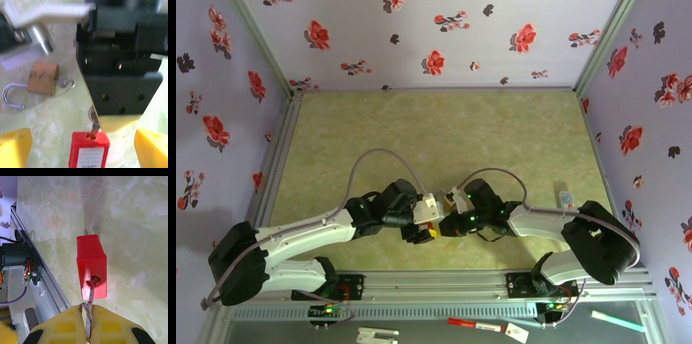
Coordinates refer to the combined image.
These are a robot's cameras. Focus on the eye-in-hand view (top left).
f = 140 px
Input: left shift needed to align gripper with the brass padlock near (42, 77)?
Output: Yes.
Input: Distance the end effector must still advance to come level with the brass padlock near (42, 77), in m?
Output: Roughly 0.114 metres.
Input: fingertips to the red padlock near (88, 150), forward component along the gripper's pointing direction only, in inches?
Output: About 0.8 inches, forward only.
